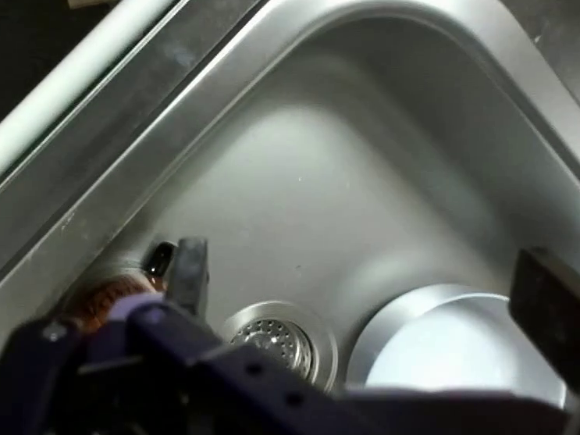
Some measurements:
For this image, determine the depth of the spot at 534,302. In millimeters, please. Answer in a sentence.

Measured from the camera, the spot at 534,302 is 155 millimeters away.

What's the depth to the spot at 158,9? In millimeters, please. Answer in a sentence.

Along the camera's viewing axis, the spot at 158,9 is 261 millimeters out.

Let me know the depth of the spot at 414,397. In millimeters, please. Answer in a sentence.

Seen from the camera, the spot at 414,397 lies at a depth of 99 millimeters.

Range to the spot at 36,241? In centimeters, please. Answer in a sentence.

Looking through the camera, the spot at 36,241 is about 26.9 centimeters away.

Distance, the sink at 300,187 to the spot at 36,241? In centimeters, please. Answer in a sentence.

Taking depth into account, the sink at 300,187 and the spot at 36,241 are 25.0 centimeters apart.

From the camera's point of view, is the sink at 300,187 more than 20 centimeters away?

yes

